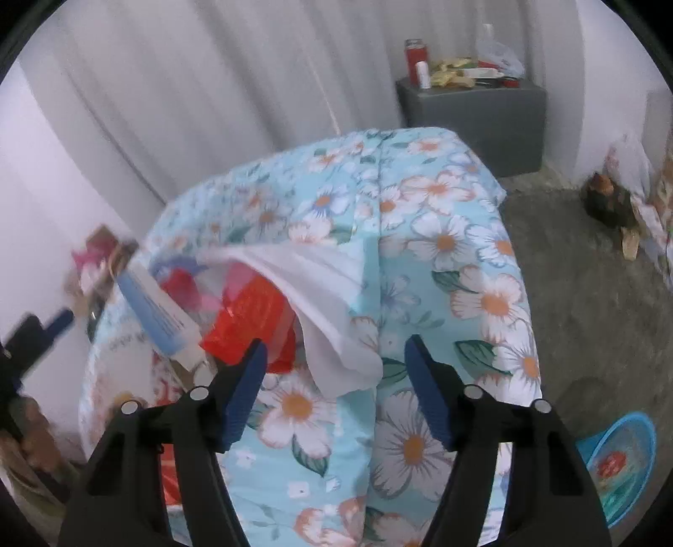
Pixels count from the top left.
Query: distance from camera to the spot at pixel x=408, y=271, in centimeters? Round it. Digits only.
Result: 20
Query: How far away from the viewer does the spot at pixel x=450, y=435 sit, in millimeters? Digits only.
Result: 61
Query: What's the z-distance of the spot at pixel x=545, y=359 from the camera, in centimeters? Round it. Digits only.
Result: 49
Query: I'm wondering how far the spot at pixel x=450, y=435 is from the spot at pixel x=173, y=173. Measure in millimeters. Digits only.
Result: 1491
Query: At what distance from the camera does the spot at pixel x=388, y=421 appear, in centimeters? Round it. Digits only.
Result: 14
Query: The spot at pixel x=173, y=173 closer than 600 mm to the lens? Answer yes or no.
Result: no
